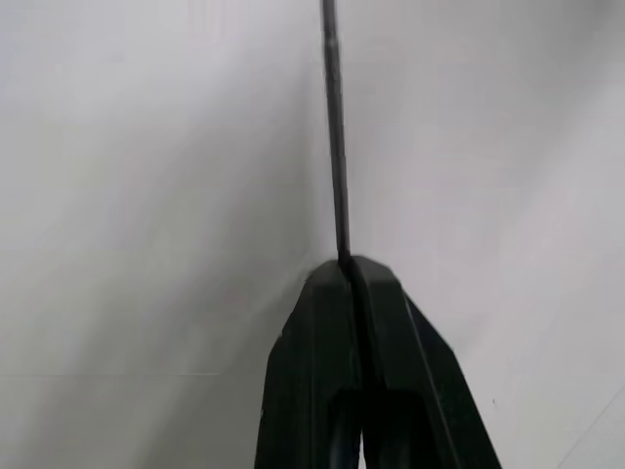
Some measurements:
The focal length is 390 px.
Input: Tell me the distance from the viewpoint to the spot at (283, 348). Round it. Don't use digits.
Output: Seven centimetres.
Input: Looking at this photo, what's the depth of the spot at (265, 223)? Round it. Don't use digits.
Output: Eleven centimetres.
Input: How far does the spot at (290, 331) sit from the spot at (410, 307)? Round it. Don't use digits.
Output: Two centimetres.
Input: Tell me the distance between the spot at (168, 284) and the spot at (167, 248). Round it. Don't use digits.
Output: One centimetre.
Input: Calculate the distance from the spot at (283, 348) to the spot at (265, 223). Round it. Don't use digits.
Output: Five centimetres.
